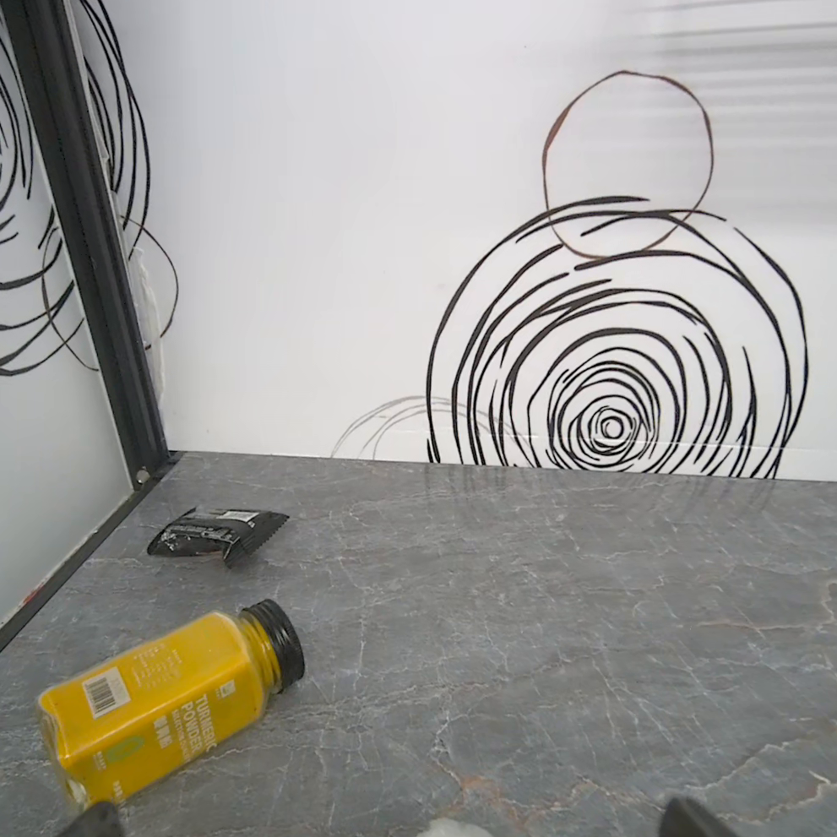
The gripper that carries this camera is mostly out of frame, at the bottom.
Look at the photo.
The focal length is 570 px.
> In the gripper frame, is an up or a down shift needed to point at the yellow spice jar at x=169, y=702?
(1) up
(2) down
(2)
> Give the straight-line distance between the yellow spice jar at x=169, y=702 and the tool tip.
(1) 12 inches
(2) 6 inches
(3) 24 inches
(2)
